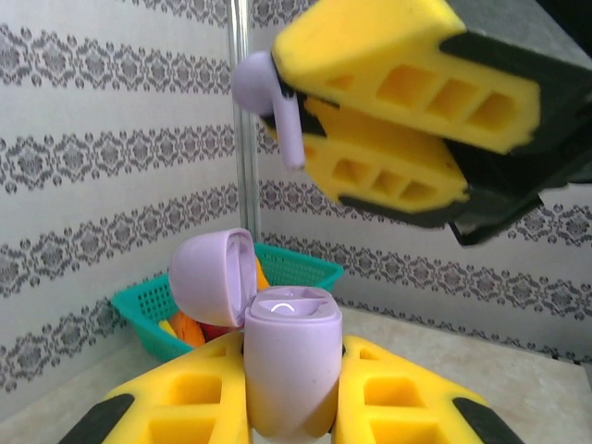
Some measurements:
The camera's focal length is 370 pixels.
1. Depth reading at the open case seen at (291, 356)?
7.0 centimetres
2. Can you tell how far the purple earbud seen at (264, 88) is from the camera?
8.9 centimetres
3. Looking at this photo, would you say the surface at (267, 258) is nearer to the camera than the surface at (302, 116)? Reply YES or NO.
NO
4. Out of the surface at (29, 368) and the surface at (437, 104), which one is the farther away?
the surface at (29, 368)
